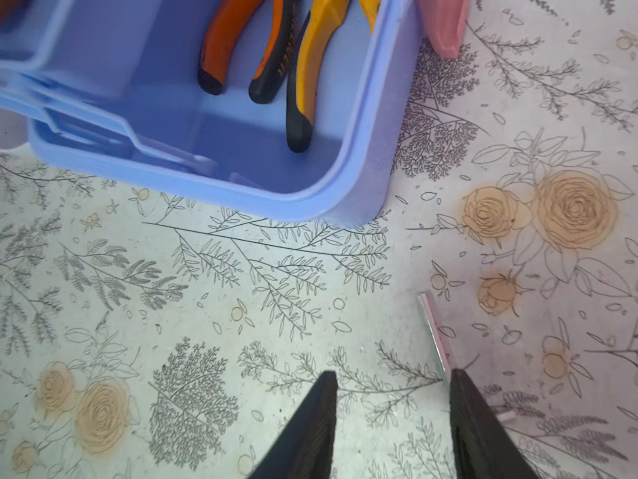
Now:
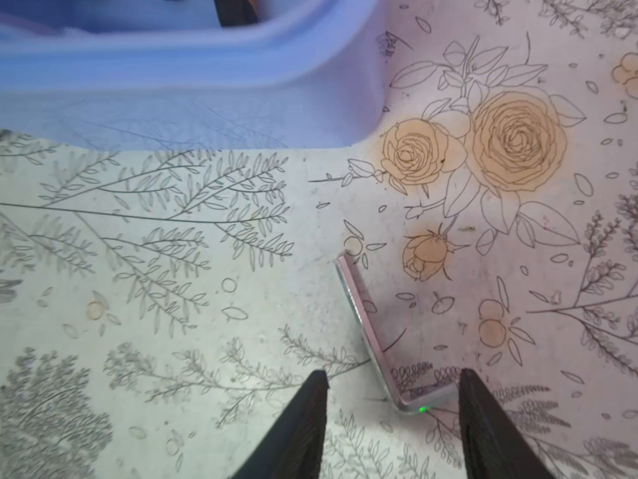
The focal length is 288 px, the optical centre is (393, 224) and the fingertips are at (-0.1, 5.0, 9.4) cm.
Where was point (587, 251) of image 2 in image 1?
out of view
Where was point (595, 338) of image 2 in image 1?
out of view
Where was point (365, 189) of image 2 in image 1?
[449, 237]
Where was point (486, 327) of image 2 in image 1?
[548, 360]
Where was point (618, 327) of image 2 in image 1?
out of view
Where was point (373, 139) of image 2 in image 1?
[457, 200]
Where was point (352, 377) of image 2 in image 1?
[433, 390]
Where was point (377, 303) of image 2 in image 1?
[456, 330]
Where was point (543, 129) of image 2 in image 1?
[597, 200]
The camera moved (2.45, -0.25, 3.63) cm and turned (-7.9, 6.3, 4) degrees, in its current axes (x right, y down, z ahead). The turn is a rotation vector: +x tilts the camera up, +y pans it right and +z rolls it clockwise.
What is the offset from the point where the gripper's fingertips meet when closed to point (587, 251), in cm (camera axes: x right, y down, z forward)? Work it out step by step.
Match in image 1: out of view, so can't triangulate
Depth by eye ~ 11.2 cm
Right of the camera = (x - centre x) * depth / focal length = (587 - 393) * 11.2 / 288 = 7.5 cm
Down from the camera = (y - centre y) * depth / focal length = (251 - 224) * 11.2 / 288 = 1.0 cm
From the fingertips = (right, down, depth) - fingertips = (7.5, 1.0, 11.2) - (-0.1, 5.0, 9.4) = (7.6, -4.0, 1.8) cm
Would the fingertips close on that exact spot? no
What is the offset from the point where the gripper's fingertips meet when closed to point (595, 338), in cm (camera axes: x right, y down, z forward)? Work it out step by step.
Match in image 1: out of view, so can't triangulate
Depth by eye ~ 11.0 cm
Right of the camera ~ 7.8 cm
Down from the camera ~ 4.1 cm
From the fingertips = (right, down, depth) - fingertips = (7.8, 4.1, 11.0) - (-0.1, 5.0, 9.4) = (7.9, -0.9, 1.6) cm
Would the fingertips close on that exact spot? no
